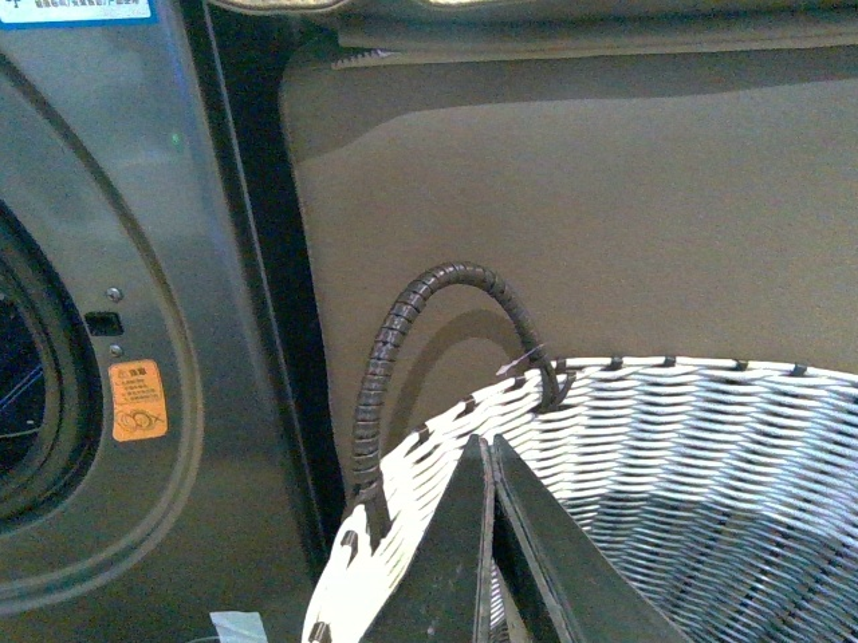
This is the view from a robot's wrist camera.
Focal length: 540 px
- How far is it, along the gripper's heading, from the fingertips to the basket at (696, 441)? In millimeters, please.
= 187
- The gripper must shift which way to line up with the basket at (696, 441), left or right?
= right
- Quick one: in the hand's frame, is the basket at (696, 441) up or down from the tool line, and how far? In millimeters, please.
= 168 down
